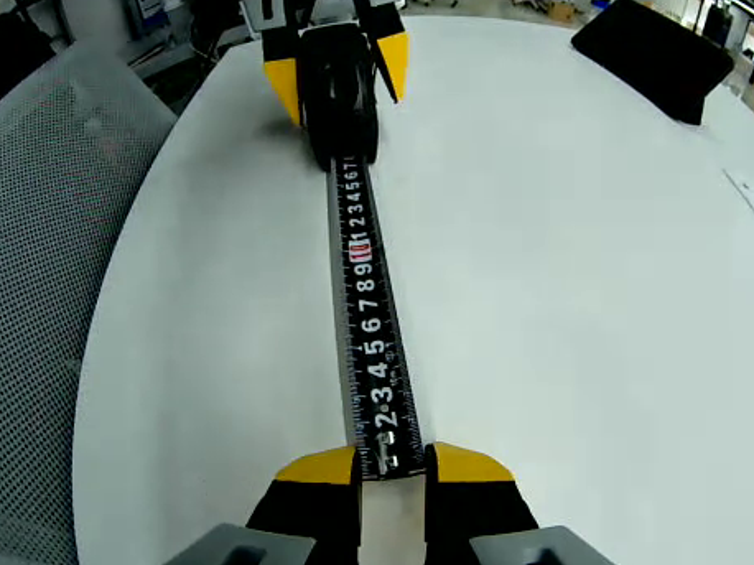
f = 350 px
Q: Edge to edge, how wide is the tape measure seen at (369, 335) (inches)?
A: Approximately 0.9 inches.
